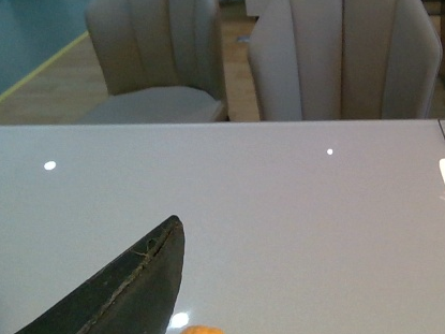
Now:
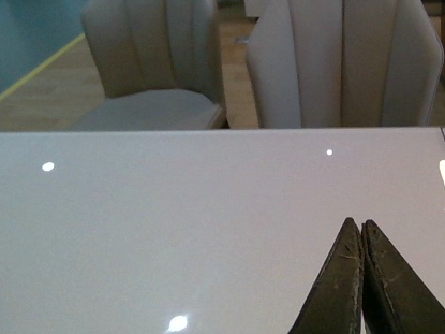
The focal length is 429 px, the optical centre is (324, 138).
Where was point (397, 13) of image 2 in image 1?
[396, 10]
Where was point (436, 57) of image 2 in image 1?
[435, 53]
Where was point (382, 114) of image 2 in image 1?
[381, 109]
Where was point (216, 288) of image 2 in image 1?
[220, 273]
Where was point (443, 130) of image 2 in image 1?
[440, 122]
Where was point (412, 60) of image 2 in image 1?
[410, 56]
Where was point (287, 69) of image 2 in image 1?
[288, 65]
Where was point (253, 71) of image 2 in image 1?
[255, 67]
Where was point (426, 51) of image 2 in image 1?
[424, 46]
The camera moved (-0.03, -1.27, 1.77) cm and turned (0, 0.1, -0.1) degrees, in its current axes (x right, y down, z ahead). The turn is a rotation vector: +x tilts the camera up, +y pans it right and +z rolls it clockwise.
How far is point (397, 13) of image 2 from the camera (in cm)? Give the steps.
Same point in image 1: (396, 10)
Lens distortion: small
Corrected for the turn = (396, 10) rotated by (0, -0.1, 0.1) degrees = (395, 10)
Shift in y = 10 − 13 = -3 px, too small to triangulate
Depth by eye ≈ 97.2 cm
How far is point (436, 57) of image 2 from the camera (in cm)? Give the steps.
Same point in image 1: (435, 53)
Lens distortion: small
Corrected for the turn = (435, 53) rotated by (0, -0.1, 0.1) degrees = (434, 53)
Shift in y = 53 − 57 = -4 px, too small to triangulate
Depth by eye ≈ 92.0 cm
